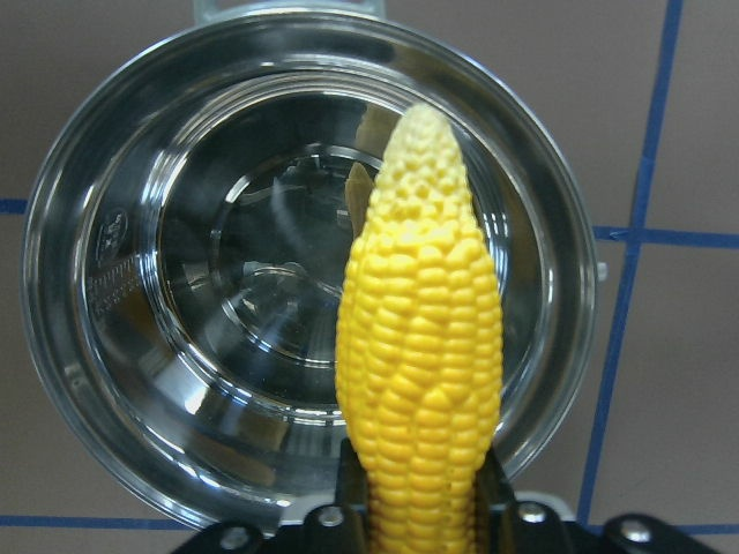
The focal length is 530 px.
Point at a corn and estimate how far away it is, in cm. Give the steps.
Location: (419, 329)
Opposite edges: (337, 329), (501, 329)
Size in pixels = 501 - 337 = 164 px
Real size ≈ 4.1 cm
Depth = focal length * real size / size in pixels = 530 * 4.1 / 164 = 13.2 cm
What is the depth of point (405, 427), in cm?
12.7
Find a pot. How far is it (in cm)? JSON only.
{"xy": [188, 239], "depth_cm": 30.5}
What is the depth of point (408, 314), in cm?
12.1
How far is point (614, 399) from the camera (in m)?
0.393
